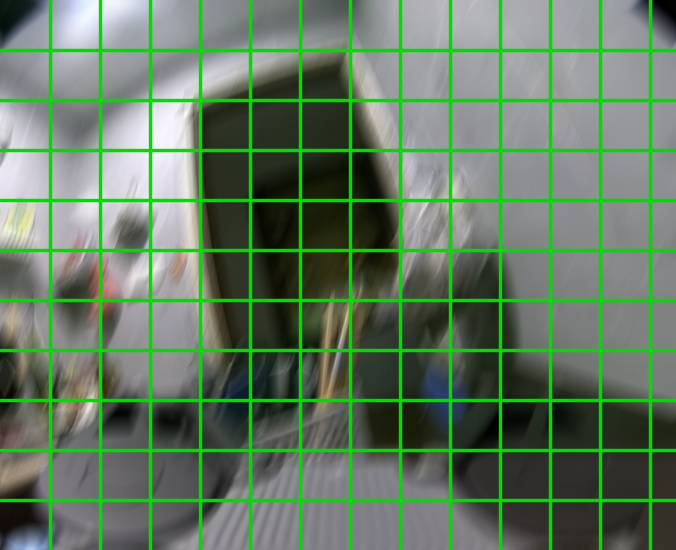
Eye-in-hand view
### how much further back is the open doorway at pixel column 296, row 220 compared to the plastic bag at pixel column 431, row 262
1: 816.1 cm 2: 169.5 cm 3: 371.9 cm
2: 169.5 cm

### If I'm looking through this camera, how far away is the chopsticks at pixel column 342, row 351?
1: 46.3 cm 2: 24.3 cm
2: 24.3 cm

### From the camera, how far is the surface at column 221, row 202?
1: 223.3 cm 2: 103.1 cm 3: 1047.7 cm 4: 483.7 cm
1: 223.3 cm

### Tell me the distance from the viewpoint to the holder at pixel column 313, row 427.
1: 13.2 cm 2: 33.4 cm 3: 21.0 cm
3: 21.0 cm

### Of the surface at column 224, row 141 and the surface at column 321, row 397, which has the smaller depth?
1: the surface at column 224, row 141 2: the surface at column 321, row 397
2: the surface at column 321, row 397

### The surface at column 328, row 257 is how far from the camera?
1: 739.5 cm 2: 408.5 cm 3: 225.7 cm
3: 225.7 cm

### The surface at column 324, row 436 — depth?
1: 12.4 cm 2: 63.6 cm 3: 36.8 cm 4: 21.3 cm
4: 21.3 cm

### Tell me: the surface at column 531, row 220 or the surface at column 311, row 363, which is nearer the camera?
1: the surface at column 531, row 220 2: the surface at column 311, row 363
2: the surface at column 311, row 363

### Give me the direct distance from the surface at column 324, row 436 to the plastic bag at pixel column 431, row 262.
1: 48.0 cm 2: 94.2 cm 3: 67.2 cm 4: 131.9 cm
1: 48.0 cm

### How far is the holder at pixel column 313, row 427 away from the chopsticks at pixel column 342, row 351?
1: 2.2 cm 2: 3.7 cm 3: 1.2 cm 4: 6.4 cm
4: 6.4 cm

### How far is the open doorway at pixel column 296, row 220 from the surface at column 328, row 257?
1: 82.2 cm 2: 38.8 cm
2: 38.8 cm

